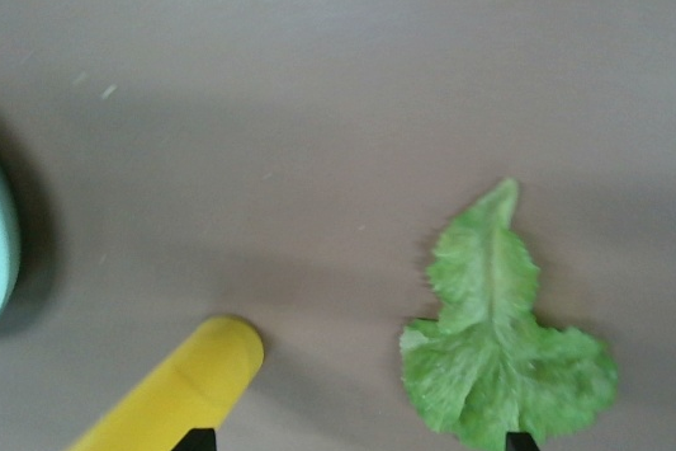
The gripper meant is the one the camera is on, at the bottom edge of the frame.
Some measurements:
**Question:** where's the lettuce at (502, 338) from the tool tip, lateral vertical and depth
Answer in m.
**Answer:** Relative to the gripper's fingertips, the lettuce at (502, 338) is positioned 0.071 m to the right, 0.005 m up and 0.112 m forward.

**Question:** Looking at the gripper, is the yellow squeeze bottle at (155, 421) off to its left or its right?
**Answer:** The lateral correction needed for the yellow squeeze bottle at (155, 421) is to the left.

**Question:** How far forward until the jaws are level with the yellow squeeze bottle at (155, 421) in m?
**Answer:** The axial distance from the jaws to the yellow squeeze bottle at (155, 421) is 0.056 m.

